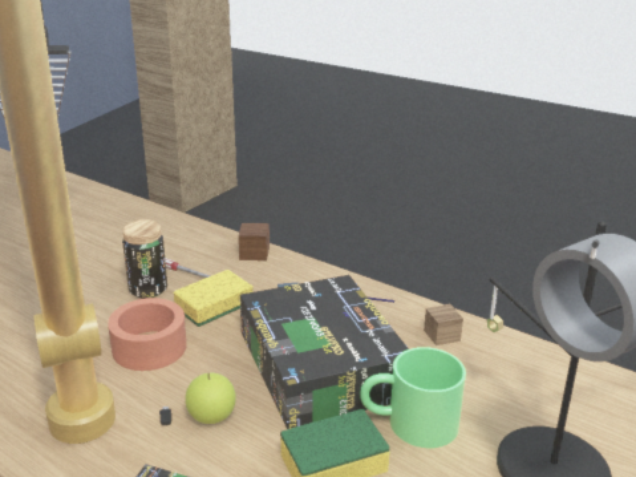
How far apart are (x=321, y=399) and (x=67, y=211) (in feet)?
1.20

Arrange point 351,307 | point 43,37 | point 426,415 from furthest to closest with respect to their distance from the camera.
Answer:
1. point 351,307
2. point 426,415
3. point 43,37

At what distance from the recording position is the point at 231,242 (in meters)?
1.27

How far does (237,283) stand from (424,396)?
38.3 cm

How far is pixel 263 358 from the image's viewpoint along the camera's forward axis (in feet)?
3.03

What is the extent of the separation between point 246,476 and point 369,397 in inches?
7.07

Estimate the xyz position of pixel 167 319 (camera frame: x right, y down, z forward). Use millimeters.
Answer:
(-210, 114, 1015)

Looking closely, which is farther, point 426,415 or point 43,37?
point 426,415

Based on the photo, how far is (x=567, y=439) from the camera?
843mm

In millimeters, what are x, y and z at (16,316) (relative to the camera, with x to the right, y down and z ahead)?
(-446, 116, 1059)

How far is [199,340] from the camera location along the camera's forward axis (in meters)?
1.02

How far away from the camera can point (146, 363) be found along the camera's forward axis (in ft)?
3.12

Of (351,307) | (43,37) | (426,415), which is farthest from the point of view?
(351,307)

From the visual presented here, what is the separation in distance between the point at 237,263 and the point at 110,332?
0.30 meters

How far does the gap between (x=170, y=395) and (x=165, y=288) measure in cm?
24.3

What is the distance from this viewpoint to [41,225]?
69.3 cm

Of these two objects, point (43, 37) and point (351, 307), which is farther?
point (351, 307)

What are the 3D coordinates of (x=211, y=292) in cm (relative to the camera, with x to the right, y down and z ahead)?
(-15.6, 8.0, 106.8)

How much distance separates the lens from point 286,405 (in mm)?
850

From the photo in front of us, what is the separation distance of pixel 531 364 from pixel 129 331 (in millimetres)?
547

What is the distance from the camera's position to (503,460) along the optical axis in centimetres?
81.2

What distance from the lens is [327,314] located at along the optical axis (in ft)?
3.15
